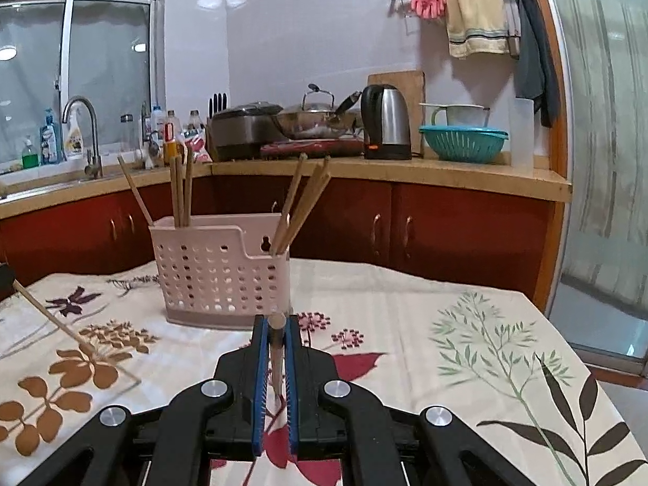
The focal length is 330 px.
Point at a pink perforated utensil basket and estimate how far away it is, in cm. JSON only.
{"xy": [219, 277], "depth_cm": 41.4}
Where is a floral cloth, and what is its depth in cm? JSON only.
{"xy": [480, 353], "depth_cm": 32.6}
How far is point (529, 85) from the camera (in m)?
0.704
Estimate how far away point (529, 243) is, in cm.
52.1
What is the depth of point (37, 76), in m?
1.166
